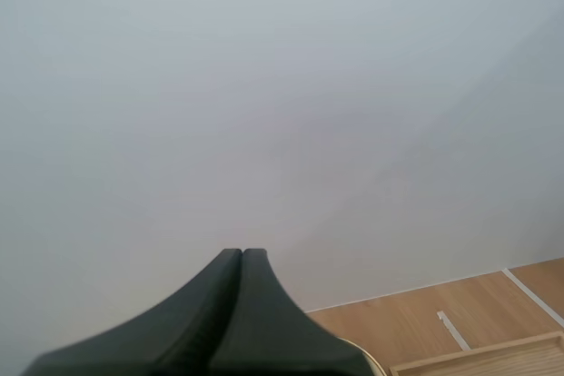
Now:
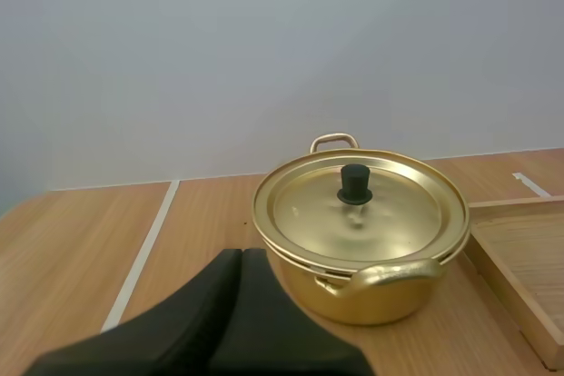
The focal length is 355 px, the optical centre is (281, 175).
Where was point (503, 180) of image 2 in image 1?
[431, 321]
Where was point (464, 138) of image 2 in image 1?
[401, 281]
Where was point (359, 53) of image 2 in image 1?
[315, 240]
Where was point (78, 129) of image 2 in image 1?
[94, 313]
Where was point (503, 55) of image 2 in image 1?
[422, 228]
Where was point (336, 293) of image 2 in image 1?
out of view
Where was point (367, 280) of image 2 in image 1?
out of view
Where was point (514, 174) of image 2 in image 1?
[438, 313]
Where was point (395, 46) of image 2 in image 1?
[342, 233]
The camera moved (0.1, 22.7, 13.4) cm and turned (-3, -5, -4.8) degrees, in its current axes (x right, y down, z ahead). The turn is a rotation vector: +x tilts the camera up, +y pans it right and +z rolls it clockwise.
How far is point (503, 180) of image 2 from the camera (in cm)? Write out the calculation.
Match in image 1: (431, 321)
Lens distortion: small
Without the rotation = (431, 321) rotated by (3, 5, 4.8) degrees = (453, 319)
Parallax in y = 319 - 180 = 139 px
Pixels from centre = 319 - 175 = 144 px
Depth = (focal length · move down - pixels from centre · move ahead) / parallax = (355 · 22.7 - 144 · 13.4) / 139 = (8058.5 - 1929.6) / 139 = 6128.9 / 139 = 44.1 cm
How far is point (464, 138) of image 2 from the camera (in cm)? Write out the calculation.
Match in image 1: (401, 281)
Lens distortion: small
Without the rotation = (401, 281) rotated by (3, 5, 4.8) degrees = (426, 275)
Parallax in y = 275 - 138 = 137 px
Pixels from centre = 275 - 175 = 100 px
Depth = (focal length · move down - pixels from centre · move ahead) / parallax = (355 · 22.7 - 100 · 13.4) / 137 = (8058.5 - 1340) / 137 = 6718.5 / 137 = 49.0 cm
